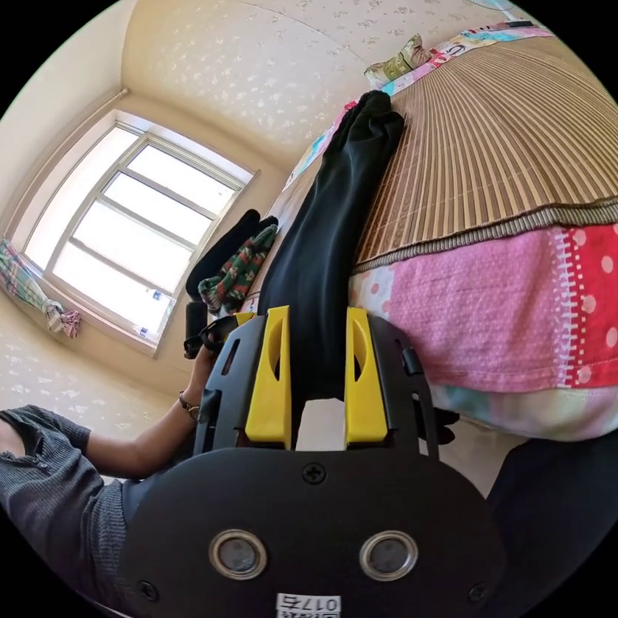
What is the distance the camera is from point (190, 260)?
5.324 ft

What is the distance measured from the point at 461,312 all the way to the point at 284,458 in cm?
11.0

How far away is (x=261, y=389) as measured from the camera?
0.072 meters

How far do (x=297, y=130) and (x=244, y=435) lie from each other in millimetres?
2069

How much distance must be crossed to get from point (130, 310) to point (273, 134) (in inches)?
78.46

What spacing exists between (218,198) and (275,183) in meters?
0.590

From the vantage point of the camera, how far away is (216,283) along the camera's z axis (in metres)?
0.551

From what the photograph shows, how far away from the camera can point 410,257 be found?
0.453 ft

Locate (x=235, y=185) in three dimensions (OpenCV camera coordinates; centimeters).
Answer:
(-75.9, -126.1, 184.9)

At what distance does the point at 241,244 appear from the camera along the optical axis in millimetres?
632

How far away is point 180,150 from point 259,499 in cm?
264.0

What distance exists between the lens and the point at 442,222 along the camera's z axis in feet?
0.405

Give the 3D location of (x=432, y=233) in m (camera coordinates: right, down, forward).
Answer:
(0.088, -0.055, 0.128)

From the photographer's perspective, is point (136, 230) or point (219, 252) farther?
point (136, 230)

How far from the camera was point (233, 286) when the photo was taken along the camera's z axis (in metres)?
0.561

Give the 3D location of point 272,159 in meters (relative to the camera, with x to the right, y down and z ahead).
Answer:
(-0.375, -1.519, 1.787)

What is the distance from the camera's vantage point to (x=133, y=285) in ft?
4.645

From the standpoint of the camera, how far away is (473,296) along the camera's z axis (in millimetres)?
91

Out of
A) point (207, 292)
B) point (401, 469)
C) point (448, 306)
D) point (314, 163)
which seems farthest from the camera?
point (314, 163)

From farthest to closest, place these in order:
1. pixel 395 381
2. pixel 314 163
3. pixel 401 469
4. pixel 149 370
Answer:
pixel 149 370
pixel 314 163
pixel 395 381
pixel 401 469

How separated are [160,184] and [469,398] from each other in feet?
8.151

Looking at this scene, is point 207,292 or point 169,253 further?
point 169,253

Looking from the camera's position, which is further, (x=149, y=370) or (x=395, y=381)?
(x=149, y=370)
